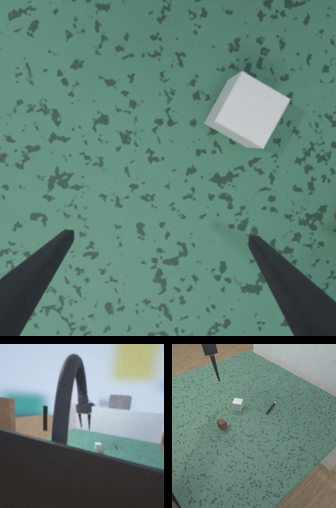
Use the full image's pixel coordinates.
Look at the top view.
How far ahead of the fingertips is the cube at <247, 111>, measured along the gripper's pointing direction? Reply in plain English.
The forward offset of the cube at <247, 111> from the gripper's fingertips along the gripper's axis is 0.109 m.
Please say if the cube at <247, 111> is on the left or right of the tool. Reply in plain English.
To center on the cube at <247, 111>, the arm must translate right.
